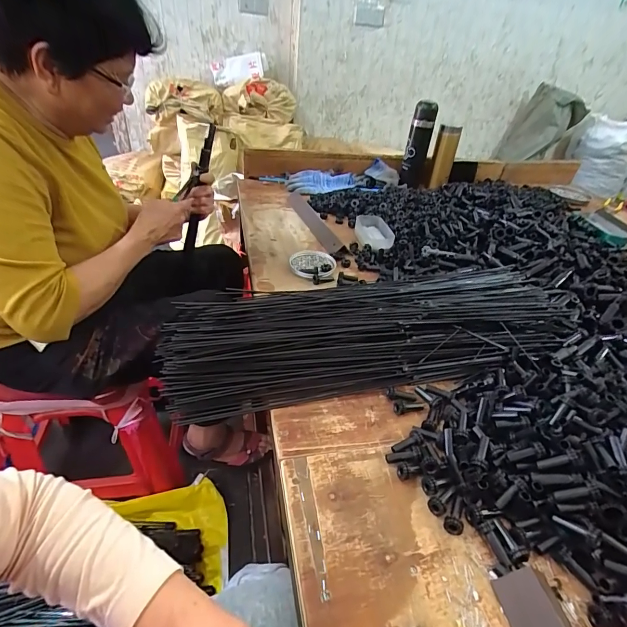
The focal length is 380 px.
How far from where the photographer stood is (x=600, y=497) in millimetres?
365

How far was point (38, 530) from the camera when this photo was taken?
311 mm

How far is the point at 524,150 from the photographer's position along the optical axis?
2.385 meters

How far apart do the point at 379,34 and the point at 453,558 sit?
8.252ft

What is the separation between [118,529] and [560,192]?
1374 millimetres

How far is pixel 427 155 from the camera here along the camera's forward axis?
43.35 inches

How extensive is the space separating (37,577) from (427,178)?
118.1 centimetres

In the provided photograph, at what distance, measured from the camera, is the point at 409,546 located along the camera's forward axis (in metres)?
0.362

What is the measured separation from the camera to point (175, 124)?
6.446ft

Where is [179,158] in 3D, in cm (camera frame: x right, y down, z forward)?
(-70.9, -82.2, 202.9)

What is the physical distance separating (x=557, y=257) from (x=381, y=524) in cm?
65.0

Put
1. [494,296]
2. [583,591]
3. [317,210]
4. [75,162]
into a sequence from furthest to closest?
[317,210] → [75,162] → [494,296] → [583,591]

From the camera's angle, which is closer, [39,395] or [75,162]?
[75,162]

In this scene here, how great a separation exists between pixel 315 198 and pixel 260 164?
20.7cm

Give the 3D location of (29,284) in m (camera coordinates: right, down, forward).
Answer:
(-0.400, -0.041, 0.538)

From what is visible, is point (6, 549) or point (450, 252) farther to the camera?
point (450, 252)

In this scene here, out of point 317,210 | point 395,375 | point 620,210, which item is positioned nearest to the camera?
point 395,375

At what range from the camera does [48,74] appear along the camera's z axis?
0.546 meters

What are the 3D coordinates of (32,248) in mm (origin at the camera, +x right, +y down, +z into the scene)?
(-378, -87, 514)

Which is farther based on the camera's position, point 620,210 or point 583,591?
point 620,210

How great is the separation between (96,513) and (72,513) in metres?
0.018

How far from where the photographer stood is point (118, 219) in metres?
0.764

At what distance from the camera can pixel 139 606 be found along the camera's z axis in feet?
0.963
